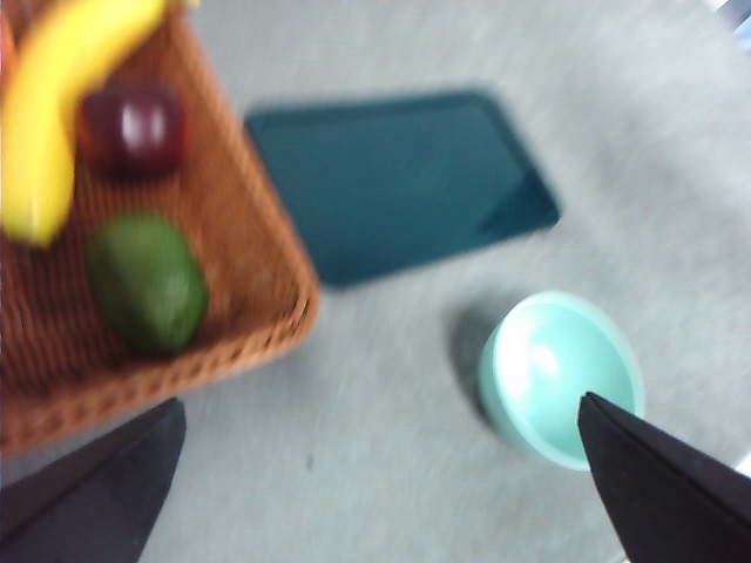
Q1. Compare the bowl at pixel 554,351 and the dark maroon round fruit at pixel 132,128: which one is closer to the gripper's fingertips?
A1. dark maroon round fruit

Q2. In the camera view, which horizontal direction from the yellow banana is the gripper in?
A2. right

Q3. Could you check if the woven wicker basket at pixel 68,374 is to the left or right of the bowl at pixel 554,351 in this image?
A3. left

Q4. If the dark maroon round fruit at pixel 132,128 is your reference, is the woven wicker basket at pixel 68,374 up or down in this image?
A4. down

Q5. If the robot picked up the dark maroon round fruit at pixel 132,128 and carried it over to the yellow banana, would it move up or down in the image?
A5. up

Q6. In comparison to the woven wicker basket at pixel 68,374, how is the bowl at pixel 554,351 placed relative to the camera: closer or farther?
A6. farther

